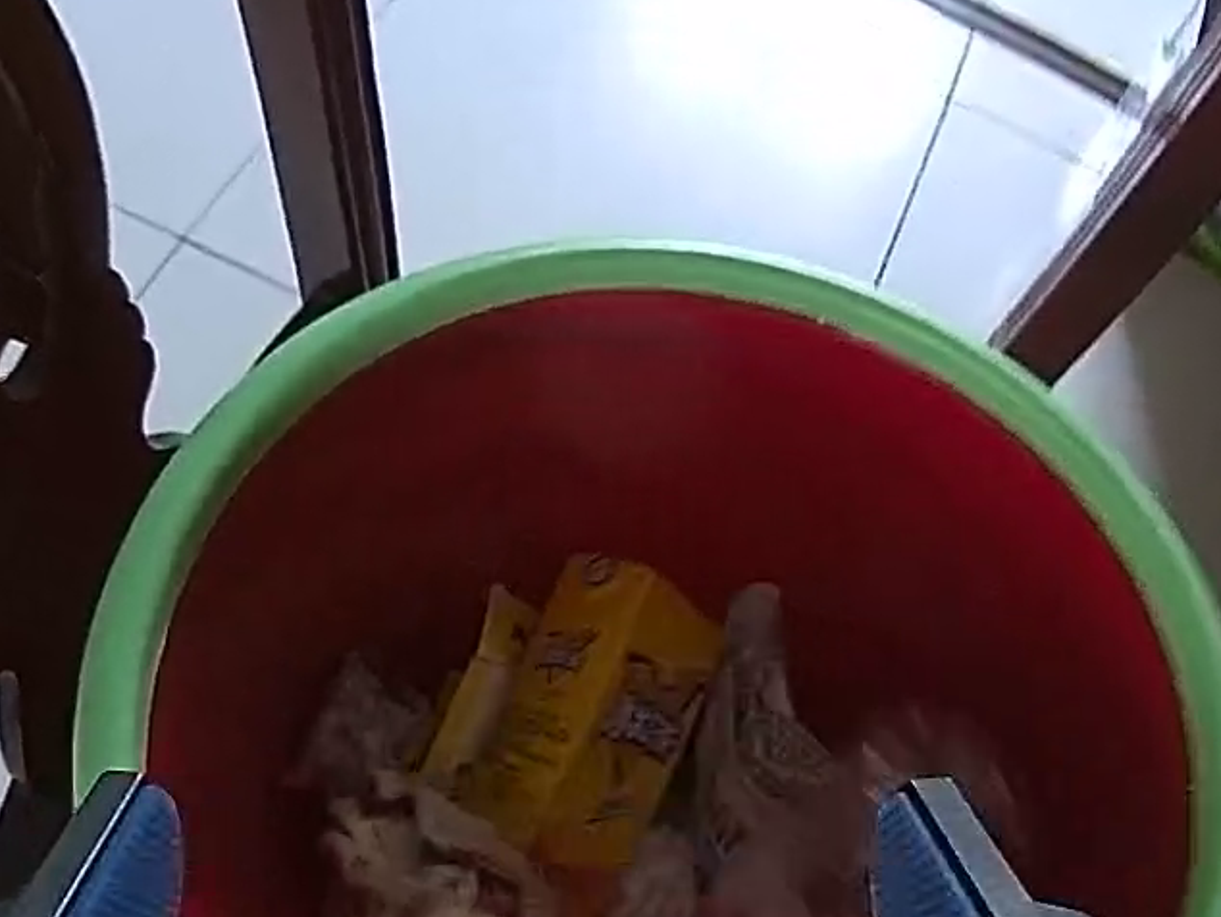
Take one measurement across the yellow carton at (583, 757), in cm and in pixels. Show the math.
Physical span ≈ 5.8 cm
Edges: (499, 720), (663, 792)
Apparent span = √((663 − 499)² + (792 − 720)²) = 179 px
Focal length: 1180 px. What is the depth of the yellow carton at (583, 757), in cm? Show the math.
Depth = focal length × physical span / apparent span = 1180 × 5.8 / 179 = 38.2 cm
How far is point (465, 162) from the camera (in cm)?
110.5
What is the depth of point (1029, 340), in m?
0.896
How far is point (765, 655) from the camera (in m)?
0.379
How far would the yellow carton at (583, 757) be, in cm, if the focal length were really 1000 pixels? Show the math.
Depth = focal length × physical span / apparent span = 1000 × 5.8 / 179 = 32.4 cm
